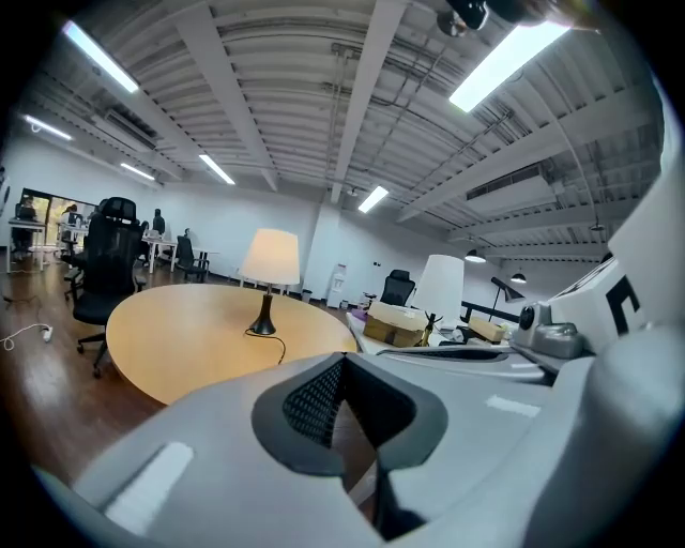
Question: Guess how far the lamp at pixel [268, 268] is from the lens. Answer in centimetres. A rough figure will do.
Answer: 47 cm, roughly.

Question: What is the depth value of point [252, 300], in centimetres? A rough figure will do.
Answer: 85 cm or so.

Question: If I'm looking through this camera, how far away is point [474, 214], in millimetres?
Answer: 3099 mm or so.

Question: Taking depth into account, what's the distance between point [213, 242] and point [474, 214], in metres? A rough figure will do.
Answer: Straight line: 6.77 m.

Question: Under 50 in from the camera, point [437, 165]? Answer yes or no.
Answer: no

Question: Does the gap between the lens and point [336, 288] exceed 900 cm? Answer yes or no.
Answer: no

